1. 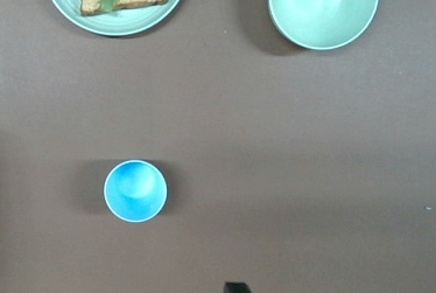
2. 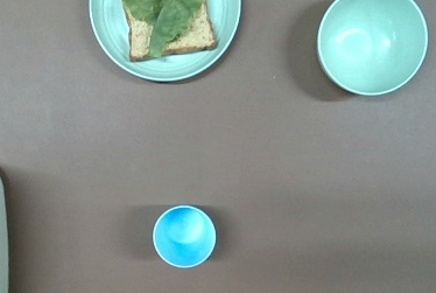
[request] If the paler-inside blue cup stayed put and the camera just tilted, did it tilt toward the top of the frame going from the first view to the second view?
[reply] yes
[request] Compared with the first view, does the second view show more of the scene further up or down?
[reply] up
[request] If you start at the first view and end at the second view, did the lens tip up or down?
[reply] up
